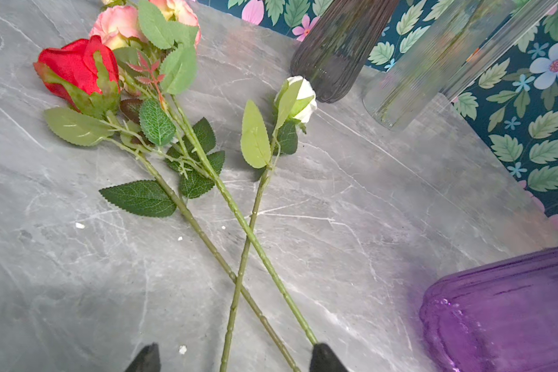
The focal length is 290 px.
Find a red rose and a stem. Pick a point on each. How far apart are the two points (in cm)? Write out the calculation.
Red rose: pixel (71, 61), depth ≈ 22.6 cm
Stem: pixel (293, 306), depth ≈ 21.3 cm
Offset in the image plane ≈ 24.4 cm
Depth offset = 22.6 - 21.3 = 1.3 cm
Total distance = √(offset in the image plane² + depth offset²) = √(24.4² + 1.3²) = 24.4 cm
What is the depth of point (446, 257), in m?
0.354
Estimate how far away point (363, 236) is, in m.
0.314
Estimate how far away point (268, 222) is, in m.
0.270
